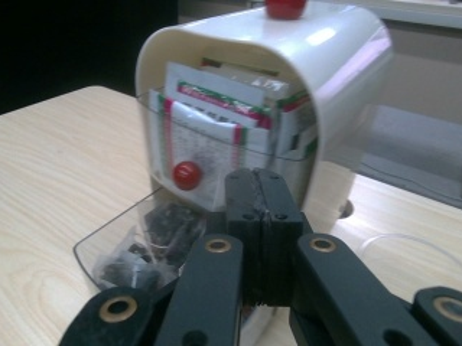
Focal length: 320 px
Prompt: Give me the width of the red ball at pixel (x=186, y=170), please.
A) 8.0 cm B) 1.6 cm C) 4.6 cm D) 2.7 cm
Response: B

